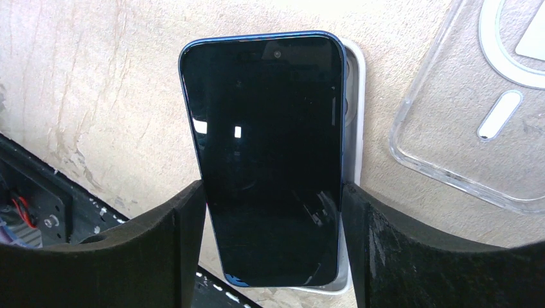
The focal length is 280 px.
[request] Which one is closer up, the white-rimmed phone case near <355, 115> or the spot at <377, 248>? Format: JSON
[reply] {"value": "spot at <377, 248>"}
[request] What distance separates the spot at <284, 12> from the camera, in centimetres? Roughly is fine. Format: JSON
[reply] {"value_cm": 14}
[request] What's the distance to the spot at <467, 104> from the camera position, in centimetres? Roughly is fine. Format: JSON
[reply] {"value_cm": 12}
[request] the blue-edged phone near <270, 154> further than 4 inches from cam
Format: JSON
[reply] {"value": true}
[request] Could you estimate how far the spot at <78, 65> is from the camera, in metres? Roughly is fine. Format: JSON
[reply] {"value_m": 0.21}
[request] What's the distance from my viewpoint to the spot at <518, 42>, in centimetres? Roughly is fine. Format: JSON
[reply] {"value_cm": 11}
